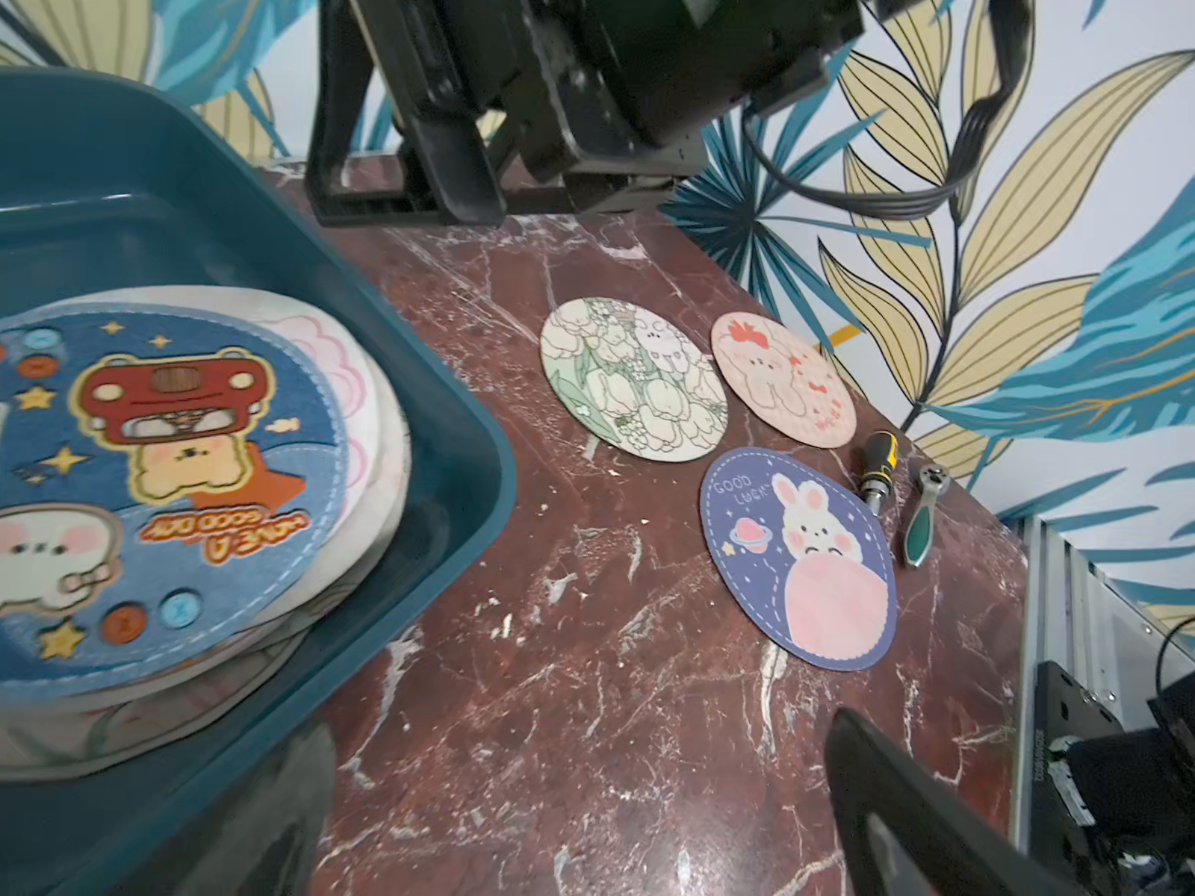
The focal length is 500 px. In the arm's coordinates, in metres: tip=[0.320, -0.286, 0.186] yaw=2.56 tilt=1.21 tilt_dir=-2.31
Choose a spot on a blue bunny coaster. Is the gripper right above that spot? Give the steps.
Blue bunny coaster: pixel (105, 458)
Going straight down, the gripper lands at: (427, 830)
Gap right in the image ≈ -0.167 m
Gap up in the image ≈ 0.115 m
Image right, in the arm's axes = (cos(yaw), sin(yaw)) = (cos(2.56), sin(2.56)) = (-0.836, 0.549)
Image up, in the arm's axes = (-sin(yaw), cos(yaw)) = (-0.549, -0.836)
Move = gap right × image right + gap up × image up = -0.167 × (-0.836, 0.549) + 0.115 × (-0.549, -0.836) = (0.076, -0.188) m
Target = tip + move = (0.320, -0.286) + (0.076, -0.188) = (0.396, -0.474) m
Length of the move = √(0.076² + (-0.188)²) = 0.203 m
Lined up (within 0.02 m)? 0.203 ≥ 0.02, so no
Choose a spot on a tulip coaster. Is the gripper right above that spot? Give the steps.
Tulip coaster: pixel (633, 378)
Going straight down, the gripper lands at: (427, 830)
Gap right in the image ≈ 0.117 m
Gap up in the image ≈ 0.305 m
Image right, in the arm's axes = (cos(yaw), sin(yaw)) = (cos(2.56), sin(2.56)) = (-0.836, 0.549)
Image up, in the arm's axes = (-sin(yaw), cos(yaw)) = (-0.549, -0.836)
Move = gap right × image right + gap up × image up = 0.117 × (-0.836, 0.549) + 0.305 × (-0.549, -0.836) = (-0.265, -0.191) m
Target = tip + move = (0.320, -0.286) + (-0.265, -0.191) = (0.055, -0.477) m
Length of the move = √((-0.265)² + (-0.191)²) = 0.327 m
Lined up (within 0.02 m)? 0.327 ≥ 0.02, so no
